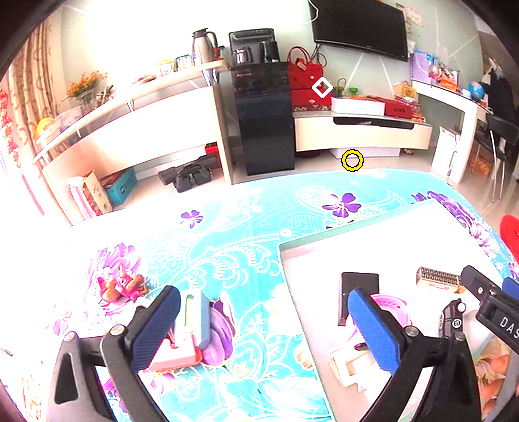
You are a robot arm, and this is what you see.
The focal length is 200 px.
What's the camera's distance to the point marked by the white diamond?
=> Roughly 118.2 centimetres from the viewpoint.
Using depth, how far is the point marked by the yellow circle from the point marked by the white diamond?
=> 59.1 centimetres
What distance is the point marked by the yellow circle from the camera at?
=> 136.5 centimetres, roughly.
